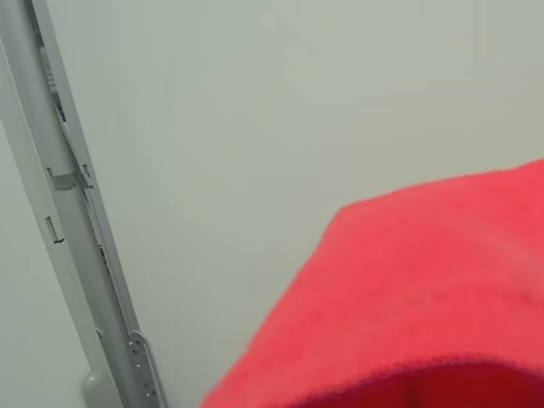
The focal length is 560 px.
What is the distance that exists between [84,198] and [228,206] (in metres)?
0.231

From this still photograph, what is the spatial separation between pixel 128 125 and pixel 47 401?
0.386 meters

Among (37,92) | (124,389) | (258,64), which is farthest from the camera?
(124,389)

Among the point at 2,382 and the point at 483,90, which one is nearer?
the point at 483,90

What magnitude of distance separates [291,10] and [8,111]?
0.371 m

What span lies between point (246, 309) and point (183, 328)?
5.25 inches

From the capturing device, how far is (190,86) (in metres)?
0.749

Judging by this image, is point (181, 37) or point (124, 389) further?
point (124, 389)

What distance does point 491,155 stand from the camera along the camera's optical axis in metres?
0.580

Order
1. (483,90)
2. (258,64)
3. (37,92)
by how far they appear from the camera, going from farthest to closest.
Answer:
1. (37,92)
2. (258,64)
3. (483,90)

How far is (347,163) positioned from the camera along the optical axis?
0.672 metres

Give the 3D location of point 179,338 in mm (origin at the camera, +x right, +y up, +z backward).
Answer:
(-145, -213, -910)

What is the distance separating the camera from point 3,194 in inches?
29.69

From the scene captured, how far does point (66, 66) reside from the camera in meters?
0.844

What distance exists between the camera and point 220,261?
2.672 ft

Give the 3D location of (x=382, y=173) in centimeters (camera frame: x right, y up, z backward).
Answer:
(12.9, 3.7, -65.2)

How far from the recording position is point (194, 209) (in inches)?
31.95

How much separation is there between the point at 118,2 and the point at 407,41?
0.366m

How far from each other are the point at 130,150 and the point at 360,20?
1.252 ft

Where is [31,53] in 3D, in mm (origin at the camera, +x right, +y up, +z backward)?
(-288, 180, -784)

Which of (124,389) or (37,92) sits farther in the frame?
(124,389)

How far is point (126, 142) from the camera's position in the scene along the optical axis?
837 millimetres

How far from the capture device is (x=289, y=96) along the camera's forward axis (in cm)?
68.5
